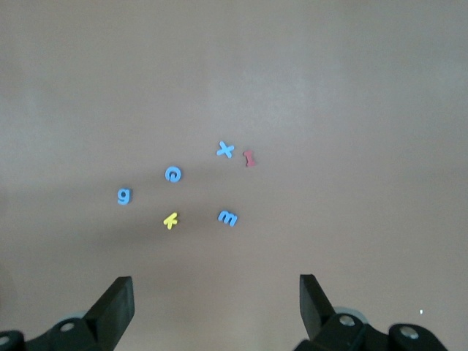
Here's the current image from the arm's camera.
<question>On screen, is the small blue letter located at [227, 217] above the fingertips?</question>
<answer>yes</answer>
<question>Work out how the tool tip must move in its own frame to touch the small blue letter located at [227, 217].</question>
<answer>4 millimeters to the left, 76 millimeters down, 425 millimeters forward</answer>
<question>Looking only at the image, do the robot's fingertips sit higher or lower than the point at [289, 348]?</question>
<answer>higher</answer>
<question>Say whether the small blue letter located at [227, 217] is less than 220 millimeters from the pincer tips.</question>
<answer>no</answer>
